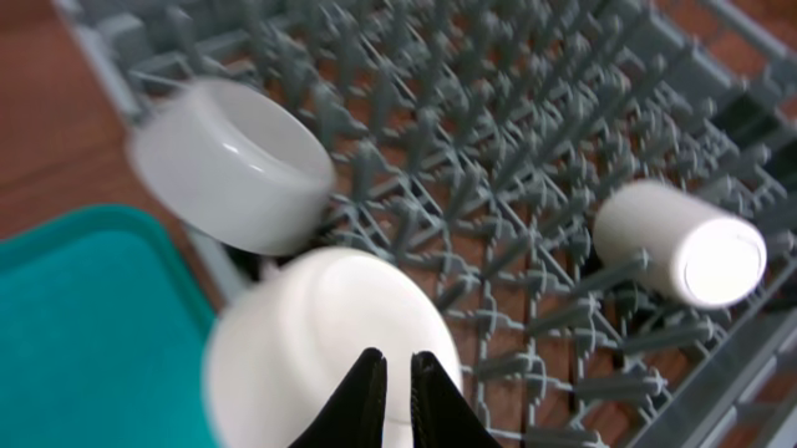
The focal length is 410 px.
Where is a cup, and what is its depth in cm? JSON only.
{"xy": [231, 162], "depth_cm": 19.7}
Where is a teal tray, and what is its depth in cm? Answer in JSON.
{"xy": [106, 312], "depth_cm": 27.5}
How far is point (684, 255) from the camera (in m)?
0.23
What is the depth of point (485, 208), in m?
0.34
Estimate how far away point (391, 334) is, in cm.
17.1
